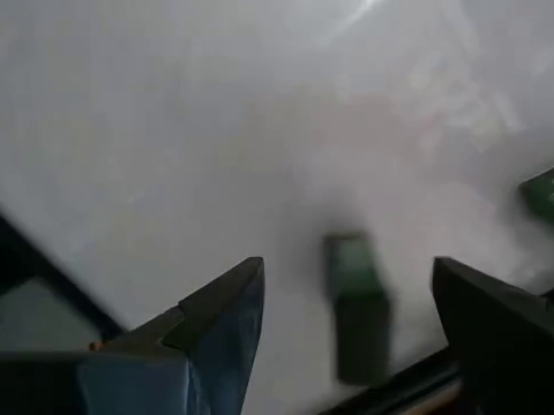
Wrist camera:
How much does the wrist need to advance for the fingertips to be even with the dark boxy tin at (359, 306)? Looking down the gripper's axis, the fingertips are behind the dark boxy tin at (359, 306) by 6.2 centimetres.
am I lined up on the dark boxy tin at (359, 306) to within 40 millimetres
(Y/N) N.
